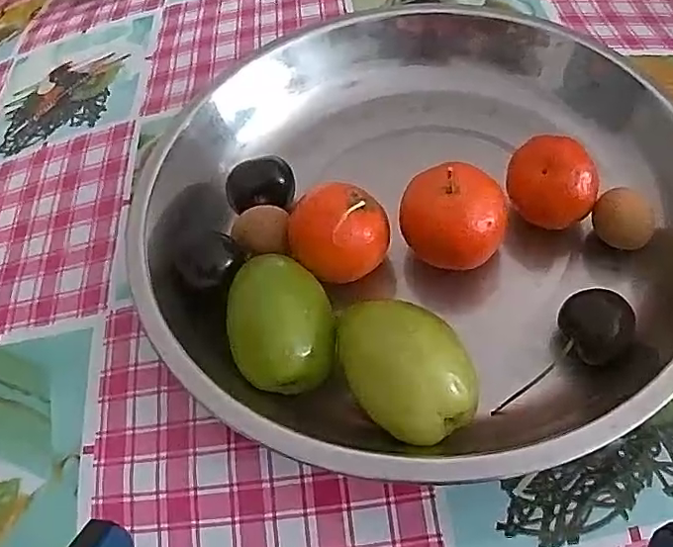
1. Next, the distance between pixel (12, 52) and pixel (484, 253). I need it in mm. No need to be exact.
395 mm.
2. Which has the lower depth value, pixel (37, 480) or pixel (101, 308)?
Pixel (37, 480).
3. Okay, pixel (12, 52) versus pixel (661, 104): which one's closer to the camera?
Pixel (661, 104).
